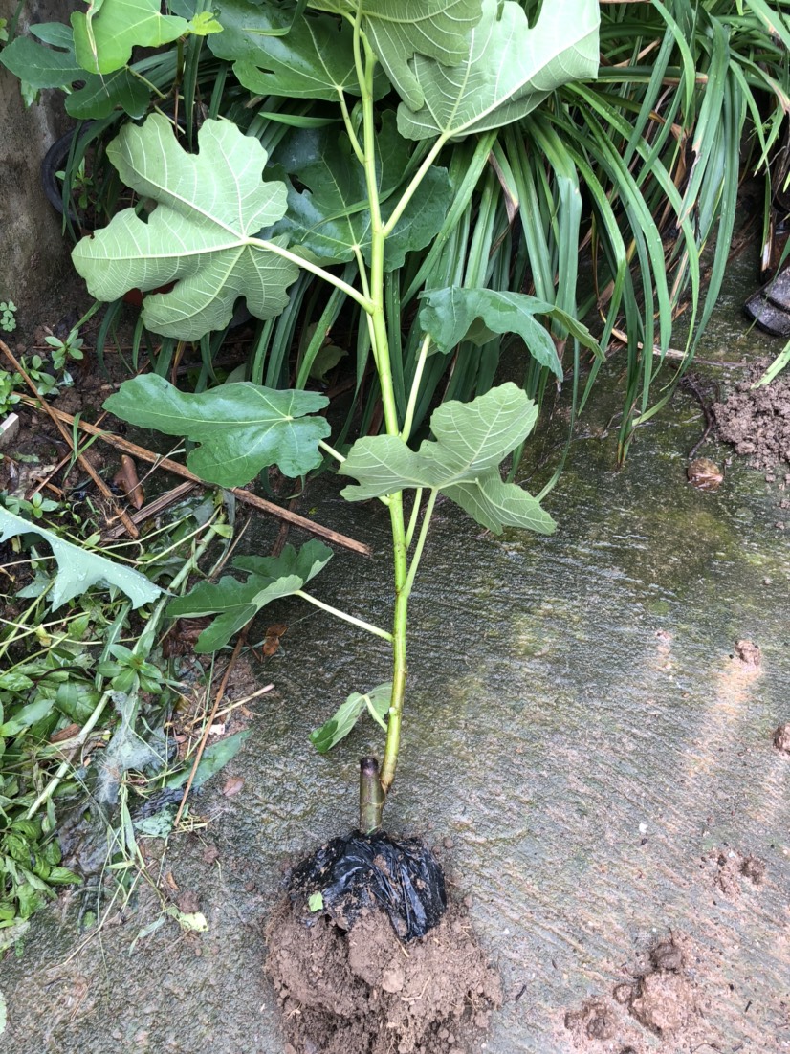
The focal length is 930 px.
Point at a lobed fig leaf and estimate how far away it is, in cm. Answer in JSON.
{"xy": [189, 230], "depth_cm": 67.6}
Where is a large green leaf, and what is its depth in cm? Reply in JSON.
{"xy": [229, 426], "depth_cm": 64.6}
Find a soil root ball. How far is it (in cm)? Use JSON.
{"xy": [375, 881], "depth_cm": 63.6}
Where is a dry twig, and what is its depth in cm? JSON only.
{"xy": [196, 478], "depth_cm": 89.4}
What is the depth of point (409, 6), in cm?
62.9
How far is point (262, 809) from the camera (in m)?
0.73
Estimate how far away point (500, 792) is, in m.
0.71
